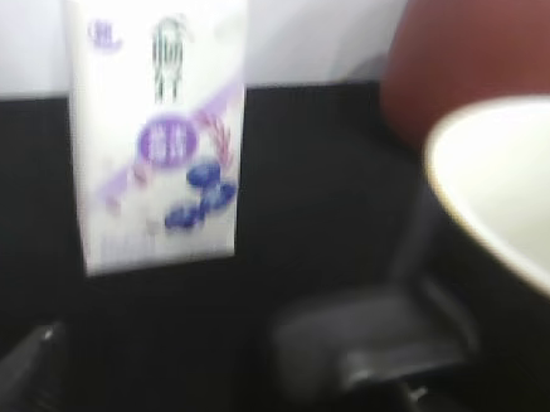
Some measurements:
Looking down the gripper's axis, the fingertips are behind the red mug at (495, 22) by 0.157 meters.
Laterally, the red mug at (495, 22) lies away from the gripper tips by 0.118 meters right.
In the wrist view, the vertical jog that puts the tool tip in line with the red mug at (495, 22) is 0.054 meters up.
